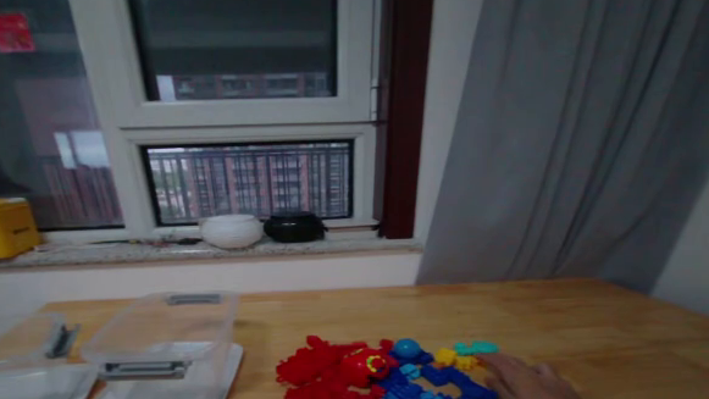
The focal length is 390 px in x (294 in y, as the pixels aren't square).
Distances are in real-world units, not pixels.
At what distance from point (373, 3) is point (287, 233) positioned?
63.4 centimetres

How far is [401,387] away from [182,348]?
351mm

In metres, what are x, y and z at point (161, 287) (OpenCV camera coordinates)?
(-0.412, 0.242, 0.760)

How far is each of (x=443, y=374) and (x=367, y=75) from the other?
2.614 feet

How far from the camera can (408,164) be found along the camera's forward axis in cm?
88.9

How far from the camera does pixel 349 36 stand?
916mm

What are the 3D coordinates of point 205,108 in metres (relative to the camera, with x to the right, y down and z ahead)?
(-0.326, -0.259, 0.886)

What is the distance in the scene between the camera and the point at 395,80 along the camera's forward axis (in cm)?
87.3

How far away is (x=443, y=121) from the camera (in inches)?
34.49

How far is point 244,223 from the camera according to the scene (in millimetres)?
841

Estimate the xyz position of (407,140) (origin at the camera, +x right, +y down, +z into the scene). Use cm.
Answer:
(10.2, -15.4, 88.4)

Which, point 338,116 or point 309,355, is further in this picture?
point 338,116

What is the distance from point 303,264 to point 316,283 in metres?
0.07

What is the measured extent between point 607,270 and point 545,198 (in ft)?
0.97

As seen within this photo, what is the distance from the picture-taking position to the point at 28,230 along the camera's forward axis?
0.79 metres

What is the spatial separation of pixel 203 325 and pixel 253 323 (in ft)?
0.36

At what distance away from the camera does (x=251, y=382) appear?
1.527 feet

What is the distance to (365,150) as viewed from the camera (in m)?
0.99

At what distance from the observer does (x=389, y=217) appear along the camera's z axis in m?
0.90
